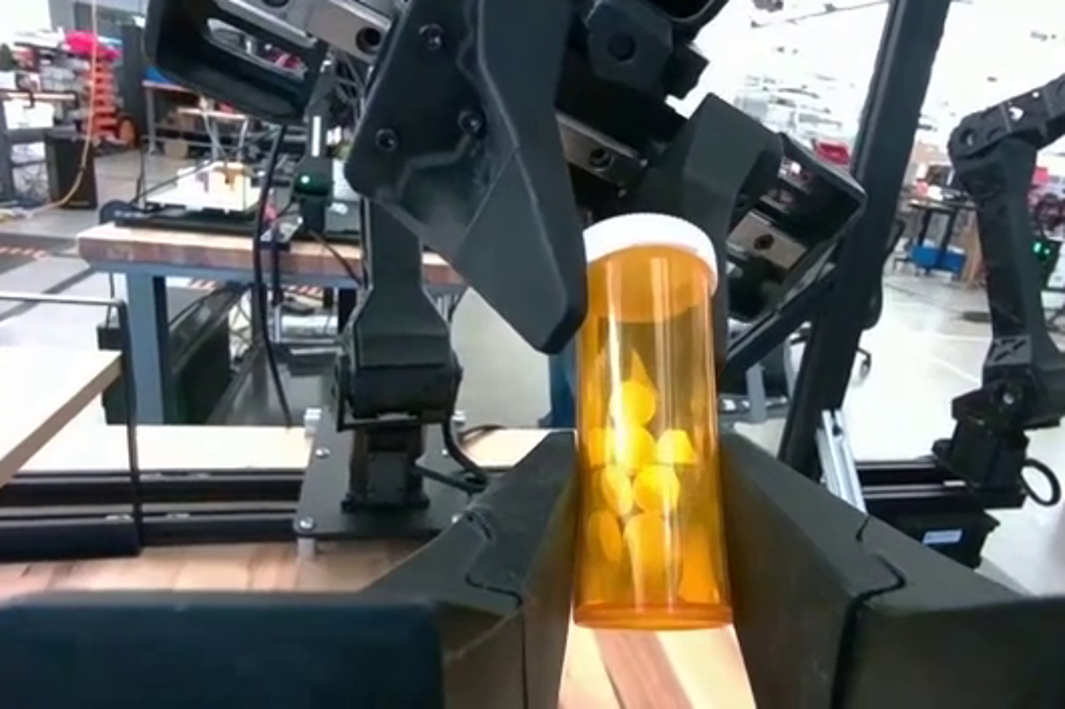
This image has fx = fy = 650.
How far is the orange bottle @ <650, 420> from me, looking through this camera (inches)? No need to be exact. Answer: It's roughly 4 inches from the lens.
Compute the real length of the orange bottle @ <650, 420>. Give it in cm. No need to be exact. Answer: About 6 centimeters, I think.
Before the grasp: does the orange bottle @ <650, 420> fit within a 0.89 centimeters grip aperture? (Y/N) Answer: N
